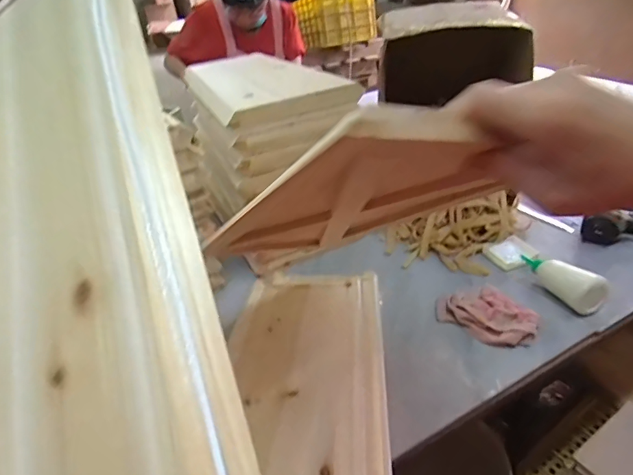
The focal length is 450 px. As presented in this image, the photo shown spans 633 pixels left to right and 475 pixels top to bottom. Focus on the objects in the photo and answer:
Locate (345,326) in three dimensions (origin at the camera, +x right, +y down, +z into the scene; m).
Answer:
(0.044, 0.135, 0.687)

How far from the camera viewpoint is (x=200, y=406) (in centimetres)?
17.4

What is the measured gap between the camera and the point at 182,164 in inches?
27.46

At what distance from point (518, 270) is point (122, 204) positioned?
746 millimetres

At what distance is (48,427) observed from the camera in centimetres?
19.8

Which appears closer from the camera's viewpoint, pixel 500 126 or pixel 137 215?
pixel 137 215

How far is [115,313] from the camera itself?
197 millimetres

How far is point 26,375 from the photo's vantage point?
0.689 feet

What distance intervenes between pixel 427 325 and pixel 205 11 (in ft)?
4.486

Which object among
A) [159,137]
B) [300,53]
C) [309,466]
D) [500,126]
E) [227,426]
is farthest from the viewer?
[300,53]

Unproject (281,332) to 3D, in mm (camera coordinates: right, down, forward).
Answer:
(-53, 144, 681)

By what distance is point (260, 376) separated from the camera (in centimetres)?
61.8

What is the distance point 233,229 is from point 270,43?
126.0cm

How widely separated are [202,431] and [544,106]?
0.759ft

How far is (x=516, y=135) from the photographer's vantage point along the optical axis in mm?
258

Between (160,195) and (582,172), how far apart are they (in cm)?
22.5

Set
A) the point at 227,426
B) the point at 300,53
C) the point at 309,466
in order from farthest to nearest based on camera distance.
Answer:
the point at 300,53, the point at 309,466, the point at 227,426

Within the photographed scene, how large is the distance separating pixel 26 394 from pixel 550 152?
0.294 metres

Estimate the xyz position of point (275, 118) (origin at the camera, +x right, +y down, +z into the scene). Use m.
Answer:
(-0.066, -0.193, 0.730)

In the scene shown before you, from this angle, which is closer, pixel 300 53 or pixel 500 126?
pixel 500 126

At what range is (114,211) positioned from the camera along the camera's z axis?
0.211m

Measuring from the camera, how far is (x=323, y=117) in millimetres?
777

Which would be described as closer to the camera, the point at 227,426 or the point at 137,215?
the point at 227,426
